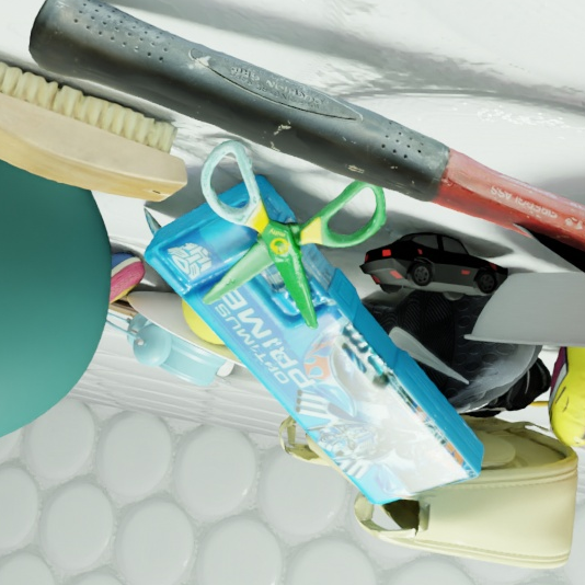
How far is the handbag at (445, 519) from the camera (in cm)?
81.2
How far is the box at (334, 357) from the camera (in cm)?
65.7
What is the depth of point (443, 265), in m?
0.59
